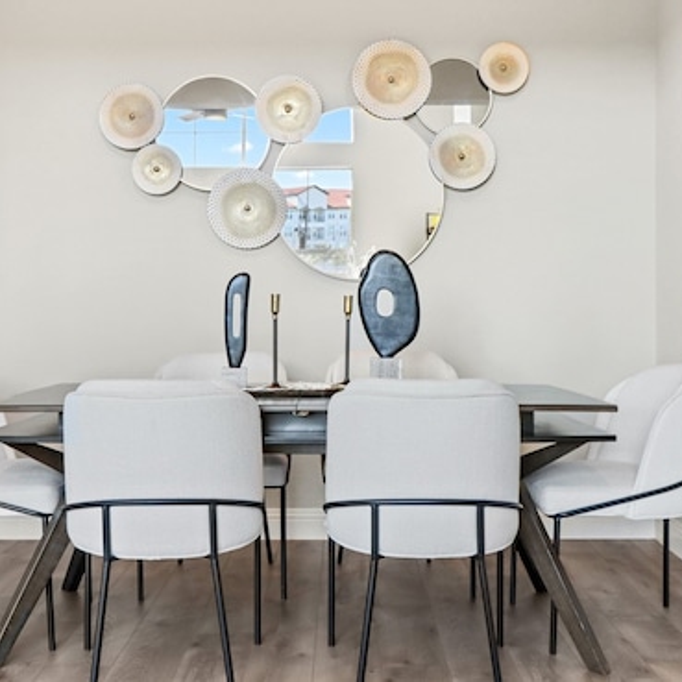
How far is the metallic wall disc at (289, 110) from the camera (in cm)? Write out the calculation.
Opposite edges: (289, 76), (289, 144)
Actual span ≈ 29.2 cm
Apparent span = 144 - 76 = 68 px
Focal length ≈ 890 px
Depth = focal length · actual span / apparent span = 890 · 29.2 / 68 = 382.2 cm
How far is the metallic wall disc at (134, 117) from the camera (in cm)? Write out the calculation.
Opposite edges: (130, 84), (130, 151)
Actual span ≈ 28.7 cm
Apparent span = 151 - 84 = 67 px
Depth = focal length · actual span / apparent span = 890 · 28.7 / 67 = 381.2 cm
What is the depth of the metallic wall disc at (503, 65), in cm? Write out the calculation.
Opposite edges: (503, 41), (503, 95)
Actual span ≈ 23.2 cm
Apparent span = 95 - 41 = 54 px
Depth = focal length · actual span / apparent span = 890 · 23.2 / 54 = 382.4 cm
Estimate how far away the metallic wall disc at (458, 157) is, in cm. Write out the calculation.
Opposite edges: (429, 157), (496, 157)
Actual span ≈ 28.8 cm
Apparent span = 496 - 429 = 67 px
Depth = focal length · actual span / apparent span = 890 · 28.8 / 67 = 382.6 cm
